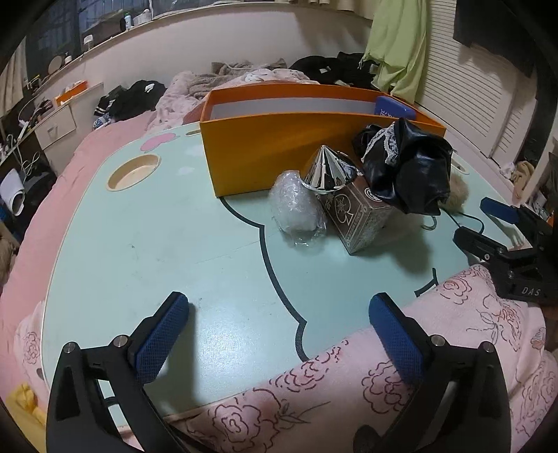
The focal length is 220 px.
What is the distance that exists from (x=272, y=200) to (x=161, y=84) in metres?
1.329

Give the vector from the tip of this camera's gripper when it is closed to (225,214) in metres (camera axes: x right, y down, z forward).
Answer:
(-0.039, -0.050, 0.029)

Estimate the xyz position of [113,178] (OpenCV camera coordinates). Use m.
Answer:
(-0.212, -0.072, 0.210)

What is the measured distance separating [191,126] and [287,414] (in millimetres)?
367

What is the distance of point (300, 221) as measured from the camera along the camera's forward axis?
5.09 inches

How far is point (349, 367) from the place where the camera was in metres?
0.079

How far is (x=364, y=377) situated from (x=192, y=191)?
186mm

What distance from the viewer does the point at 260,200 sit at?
168 mm

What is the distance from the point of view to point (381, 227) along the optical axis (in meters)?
0.123

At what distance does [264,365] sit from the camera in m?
0.090

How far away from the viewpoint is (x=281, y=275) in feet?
0.408

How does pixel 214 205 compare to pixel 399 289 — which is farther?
pixel 214 205

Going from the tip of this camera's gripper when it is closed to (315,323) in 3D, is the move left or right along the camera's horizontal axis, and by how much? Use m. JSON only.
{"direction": "right", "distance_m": 0.020}

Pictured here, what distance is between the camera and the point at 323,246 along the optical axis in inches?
5.42

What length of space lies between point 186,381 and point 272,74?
2.420 ft

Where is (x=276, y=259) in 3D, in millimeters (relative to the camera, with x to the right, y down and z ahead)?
(-1, 16, 132)

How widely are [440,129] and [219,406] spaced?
27.7cm

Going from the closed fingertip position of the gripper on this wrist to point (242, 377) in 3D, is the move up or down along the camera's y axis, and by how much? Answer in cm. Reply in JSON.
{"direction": "down", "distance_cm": 3.5}

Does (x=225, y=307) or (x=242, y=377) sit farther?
(x=225, y=307)

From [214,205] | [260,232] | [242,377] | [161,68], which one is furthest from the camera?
[161,68]

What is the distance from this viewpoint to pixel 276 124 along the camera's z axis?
12.8 cm

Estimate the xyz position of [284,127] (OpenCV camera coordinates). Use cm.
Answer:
(0.5, -7.1, 13.0)

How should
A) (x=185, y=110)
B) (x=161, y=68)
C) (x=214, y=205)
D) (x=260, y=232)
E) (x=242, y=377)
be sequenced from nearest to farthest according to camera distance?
(x=242, y=377), (x=260, y=232), (x=214, y=205), (x=185, y=110), (x=161, y=68)

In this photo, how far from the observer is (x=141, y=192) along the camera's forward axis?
0.184m

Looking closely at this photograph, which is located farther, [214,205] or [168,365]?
[214,205]

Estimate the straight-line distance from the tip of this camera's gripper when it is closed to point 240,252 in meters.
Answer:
0.033

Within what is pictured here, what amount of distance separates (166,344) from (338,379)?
7.7 centimetres
